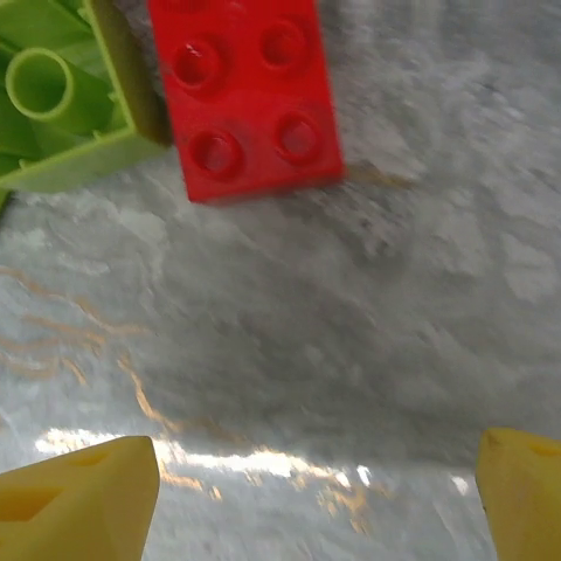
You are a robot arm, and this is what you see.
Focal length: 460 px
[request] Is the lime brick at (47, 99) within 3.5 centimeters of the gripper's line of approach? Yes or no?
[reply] no
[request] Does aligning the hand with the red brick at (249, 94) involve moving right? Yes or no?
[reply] no
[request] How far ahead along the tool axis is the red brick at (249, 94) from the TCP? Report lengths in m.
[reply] around 0.024 meters
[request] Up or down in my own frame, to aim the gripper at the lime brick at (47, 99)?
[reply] up
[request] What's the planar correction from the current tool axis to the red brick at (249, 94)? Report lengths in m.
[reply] left by 0.013 meters, then up by 0.067 meters
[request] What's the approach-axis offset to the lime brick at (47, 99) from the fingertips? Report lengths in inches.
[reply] around 1.2 inches
